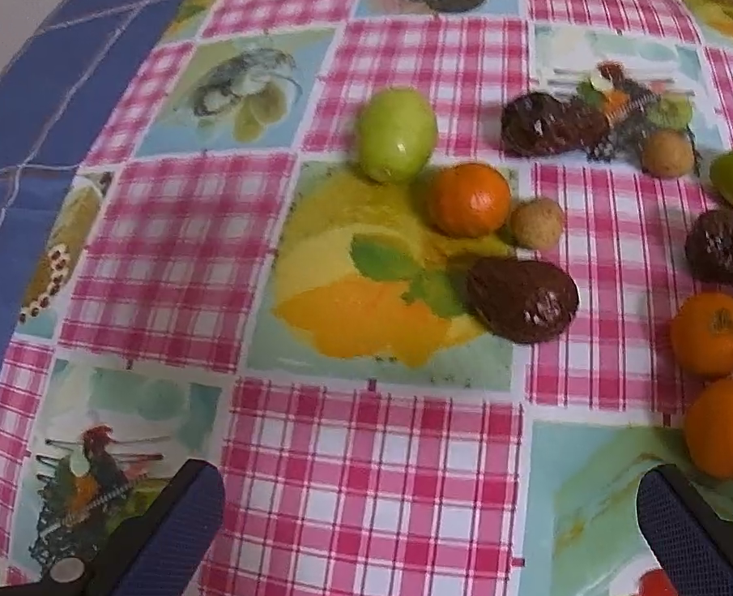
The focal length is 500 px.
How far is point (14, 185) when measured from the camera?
0.321 meters

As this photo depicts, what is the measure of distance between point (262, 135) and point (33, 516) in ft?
0.811

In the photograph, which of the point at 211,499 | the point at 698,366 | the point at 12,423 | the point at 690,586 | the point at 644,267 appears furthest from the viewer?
the point at 12,423

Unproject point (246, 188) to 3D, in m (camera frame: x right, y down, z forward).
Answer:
(-0.066, -0.059, 0.262)

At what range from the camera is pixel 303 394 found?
0.677ft

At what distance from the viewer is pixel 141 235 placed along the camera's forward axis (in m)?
0.264

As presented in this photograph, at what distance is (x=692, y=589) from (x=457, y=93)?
0.265 meters

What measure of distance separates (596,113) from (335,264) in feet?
0.502

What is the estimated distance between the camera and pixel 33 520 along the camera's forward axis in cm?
19.8

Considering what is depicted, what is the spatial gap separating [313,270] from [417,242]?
0.050 m

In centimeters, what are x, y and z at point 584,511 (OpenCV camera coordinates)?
(8.1, 8.1, 16.3)

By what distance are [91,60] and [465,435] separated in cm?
45.3

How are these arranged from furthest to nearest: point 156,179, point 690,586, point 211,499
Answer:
1. point 156,179
2. point 211,499
3. point 690,586

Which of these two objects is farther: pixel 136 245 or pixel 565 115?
pixel 136 245

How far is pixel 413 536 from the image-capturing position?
172mm

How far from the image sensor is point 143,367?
22.6 centimetres

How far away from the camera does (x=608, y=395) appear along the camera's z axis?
182mm

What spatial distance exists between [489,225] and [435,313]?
44 mm

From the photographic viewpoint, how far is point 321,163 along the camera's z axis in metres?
0.260

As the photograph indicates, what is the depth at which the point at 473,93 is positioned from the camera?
26.5cm

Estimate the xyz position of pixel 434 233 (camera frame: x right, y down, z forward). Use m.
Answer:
(0.031, -0.030, 0.229)

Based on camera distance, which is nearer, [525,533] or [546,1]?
[525,533]

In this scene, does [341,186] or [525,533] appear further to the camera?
[341,186]
